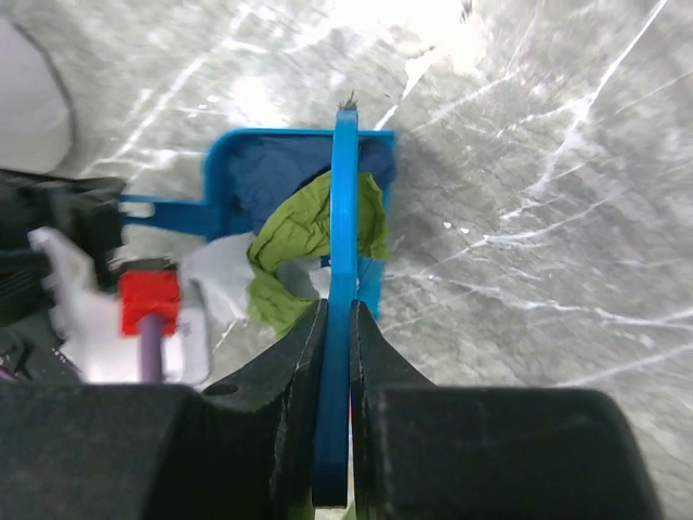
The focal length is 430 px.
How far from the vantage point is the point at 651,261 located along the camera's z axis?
0.753 feet

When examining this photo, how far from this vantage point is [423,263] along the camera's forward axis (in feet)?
0.891

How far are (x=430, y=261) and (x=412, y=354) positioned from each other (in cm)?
7.1

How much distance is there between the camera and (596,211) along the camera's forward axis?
230 millimetres

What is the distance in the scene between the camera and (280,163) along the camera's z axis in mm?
257

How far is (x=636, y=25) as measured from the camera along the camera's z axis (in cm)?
19.9

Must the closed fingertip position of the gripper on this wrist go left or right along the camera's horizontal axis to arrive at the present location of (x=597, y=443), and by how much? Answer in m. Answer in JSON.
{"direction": "right", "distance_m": 0.025}

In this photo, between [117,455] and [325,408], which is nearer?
[117,455]

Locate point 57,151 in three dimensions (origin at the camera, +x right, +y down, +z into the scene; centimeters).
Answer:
(-22.9, -8.2, 32.5)

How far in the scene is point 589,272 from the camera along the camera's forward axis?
24.1 cm

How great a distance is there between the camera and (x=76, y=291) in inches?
6.69

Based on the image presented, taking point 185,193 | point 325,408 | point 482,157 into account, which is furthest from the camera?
point 185,193

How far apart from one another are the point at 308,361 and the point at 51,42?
1.149 feet

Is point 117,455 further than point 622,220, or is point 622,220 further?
point 622,220

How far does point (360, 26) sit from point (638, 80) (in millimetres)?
145

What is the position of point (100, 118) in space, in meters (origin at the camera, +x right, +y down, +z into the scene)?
(-0.190, -0.104, 0.315)

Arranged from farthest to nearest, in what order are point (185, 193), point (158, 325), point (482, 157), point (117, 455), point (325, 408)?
point (185, 193) > point (482, 157) > point (158, 325) > point (325, 408) > point (117, 455)

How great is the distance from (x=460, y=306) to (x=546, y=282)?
53 mm

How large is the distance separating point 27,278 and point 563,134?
0.262 meters

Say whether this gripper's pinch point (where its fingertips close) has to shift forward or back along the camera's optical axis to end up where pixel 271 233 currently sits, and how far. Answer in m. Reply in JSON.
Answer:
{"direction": "forward", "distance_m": 0.083}

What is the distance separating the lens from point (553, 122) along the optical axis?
0.730 ft

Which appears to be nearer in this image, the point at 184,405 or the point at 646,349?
the point at 184,405

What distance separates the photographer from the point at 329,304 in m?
0.132

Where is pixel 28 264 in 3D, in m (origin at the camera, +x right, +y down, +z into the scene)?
(-0.135, 0.003, 0.174)

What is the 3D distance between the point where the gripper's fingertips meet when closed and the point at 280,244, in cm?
9.7

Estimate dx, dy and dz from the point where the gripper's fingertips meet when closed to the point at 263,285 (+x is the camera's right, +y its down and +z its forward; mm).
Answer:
(-48, -2, 102)
